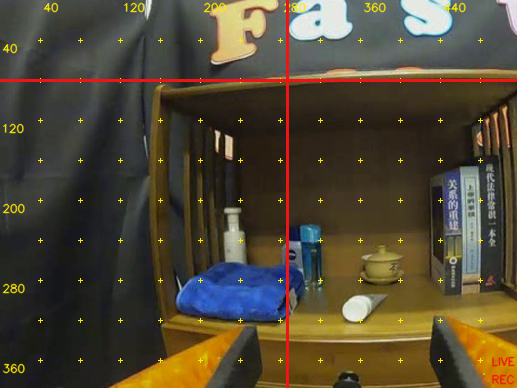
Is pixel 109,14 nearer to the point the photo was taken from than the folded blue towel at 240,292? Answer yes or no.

No.

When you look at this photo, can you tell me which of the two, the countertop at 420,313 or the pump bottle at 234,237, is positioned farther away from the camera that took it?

The pump bottle.

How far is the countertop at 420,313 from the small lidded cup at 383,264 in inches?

8.0 inches.

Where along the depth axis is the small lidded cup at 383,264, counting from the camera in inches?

27.5 inches.

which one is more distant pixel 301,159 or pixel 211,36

Pixel 211,36.

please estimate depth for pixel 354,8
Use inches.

49.0 inches.

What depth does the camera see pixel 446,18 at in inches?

44.8 inches.

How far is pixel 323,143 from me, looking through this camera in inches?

33.2 inches.

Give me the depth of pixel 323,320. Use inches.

20.9 inches.

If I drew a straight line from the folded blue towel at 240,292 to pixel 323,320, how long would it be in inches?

5.3 inches.

